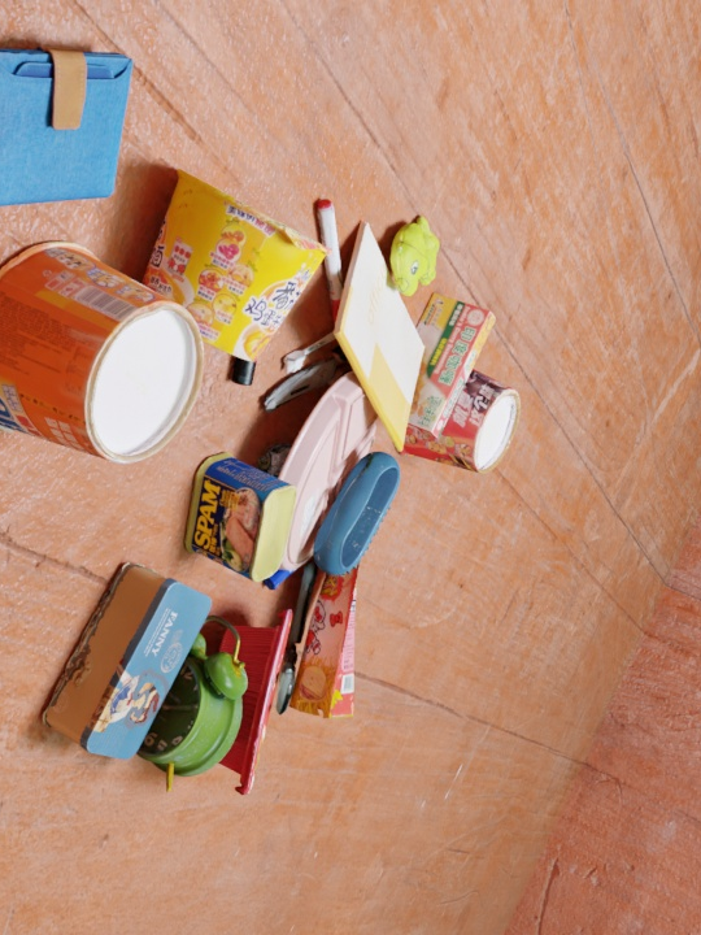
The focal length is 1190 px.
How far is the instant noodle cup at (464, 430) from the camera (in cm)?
143.8
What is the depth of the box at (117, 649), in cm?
108.4
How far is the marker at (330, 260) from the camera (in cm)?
116.9
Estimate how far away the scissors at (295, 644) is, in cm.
132.4
